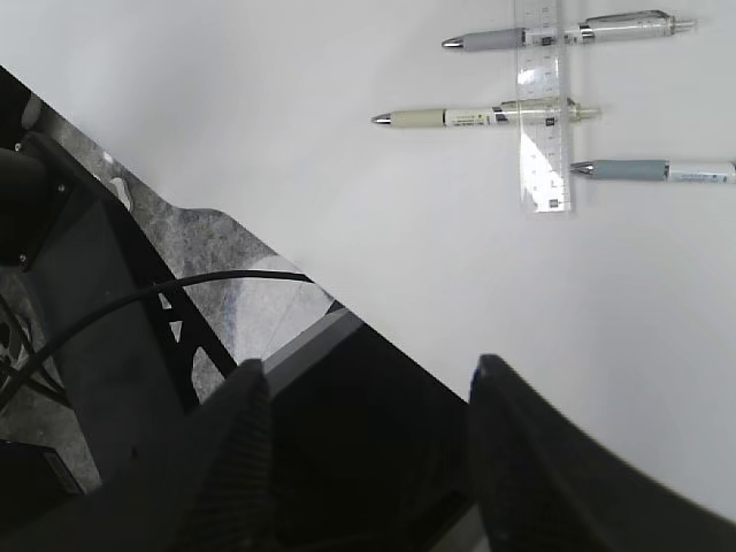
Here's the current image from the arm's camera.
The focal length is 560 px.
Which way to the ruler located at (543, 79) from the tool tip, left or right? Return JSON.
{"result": "right"}
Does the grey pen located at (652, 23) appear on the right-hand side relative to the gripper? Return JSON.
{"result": true}
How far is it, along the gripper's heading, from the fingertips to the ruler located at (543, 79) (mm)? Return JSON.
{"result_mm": 266}
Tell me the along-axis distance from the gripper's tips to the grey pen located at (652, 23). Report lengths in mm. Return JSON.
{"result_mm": 252}
